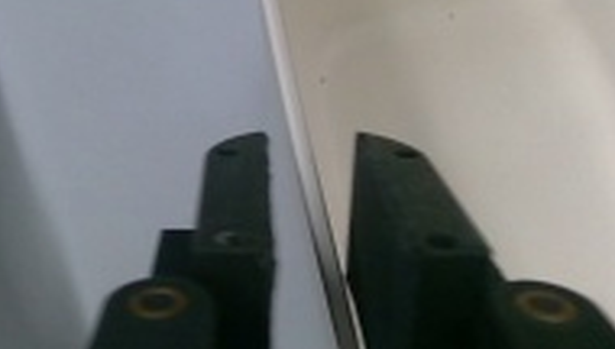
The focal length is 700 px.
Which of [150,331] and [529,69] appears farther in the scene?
[529,69]

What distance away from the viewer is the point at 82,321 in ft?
0.759

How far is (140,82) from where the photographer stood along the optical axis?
0.799 feet

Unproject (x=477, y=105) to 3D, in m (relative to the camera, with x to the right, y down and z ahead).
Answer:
(0.057, -0.024, 0.247)

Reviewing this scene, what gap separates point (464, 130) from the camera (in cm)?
24.6

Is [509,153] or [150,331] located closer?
[150,331]

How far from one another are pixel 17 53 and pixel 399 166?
19.2cm

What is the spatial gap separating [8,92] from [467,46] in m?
0.163

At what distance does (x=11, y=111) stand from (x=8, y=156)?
0.016m

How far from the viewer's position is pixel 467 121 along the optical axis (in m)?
0.246

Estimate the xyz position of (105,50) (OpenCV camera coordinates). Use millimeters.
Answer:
(-73, -45, 245)

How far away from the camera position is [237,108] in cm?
24.4

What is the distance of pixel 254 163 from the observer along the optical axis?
0.323 ft

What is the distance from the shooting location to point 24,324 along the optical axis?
0.755 feet

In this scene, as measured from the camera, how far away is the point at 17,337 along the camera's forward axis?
229 millimetres

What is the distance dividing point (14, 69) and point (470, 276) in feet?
0.692

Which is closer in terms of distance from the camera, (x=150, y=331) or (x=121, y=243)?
(x=150, y=331)

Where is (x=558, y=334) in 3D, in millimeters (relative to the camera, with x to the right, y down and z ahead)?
(23, 15, 69)

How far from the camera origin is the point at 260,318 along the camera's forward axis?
0.256 feet

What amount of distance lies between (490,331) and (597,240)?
0.187m

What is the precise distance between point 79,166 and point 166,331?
7.26 inches
